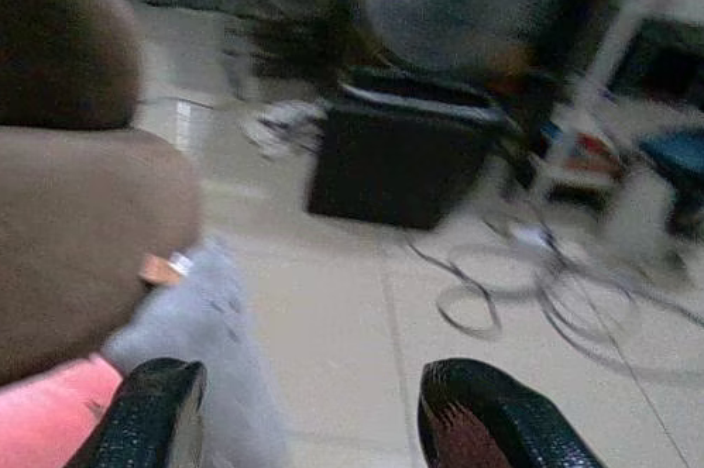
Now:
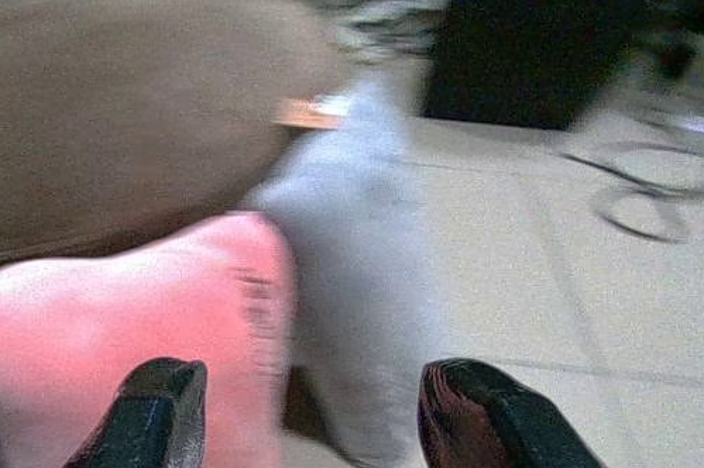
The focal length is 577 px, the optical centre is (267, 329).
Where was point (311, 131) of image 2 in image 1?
[163, 285]
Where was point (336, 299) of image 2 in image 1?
hidden
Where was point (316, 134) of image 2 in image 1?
[167, 288]
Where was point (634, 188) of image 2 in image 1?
[471, 288]
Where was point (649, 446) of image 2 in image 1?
out of view
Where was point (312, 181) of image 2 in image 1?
[156, 328]
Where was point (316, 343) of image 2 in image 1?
hidden
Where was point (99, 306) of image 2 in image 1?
out of view
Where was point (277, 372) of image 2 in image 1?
out of view
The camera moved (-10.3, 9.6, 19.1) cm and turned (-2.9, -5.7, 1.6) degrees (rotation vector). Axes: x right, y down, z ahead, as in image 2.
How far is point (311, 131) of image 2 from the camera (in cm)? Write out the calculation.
Match in image 1: (163, 285)
Lens distortion: small
Without the rotation = (163, 285) rotated by (2.9, 5.7, -1.6) degrees = (219, 258)
Disparity in y = 258 - 131 = 127 px
Pixels from centre = 258 - 329 = -71 px
Depth = (focal length × move down - pixels from centre × move ahead) / disparity = (577 × 9.6 - (-71) × 19.1) / 127 = (5539.2 - (-1356.1)) / 127 = 6895.3 / 127 = 54.3 cm
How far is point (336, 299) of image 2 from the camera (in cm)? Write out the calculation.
Match in image 1: hidden, so can't triangulate
Estimated depth ≈ 51.6 cm
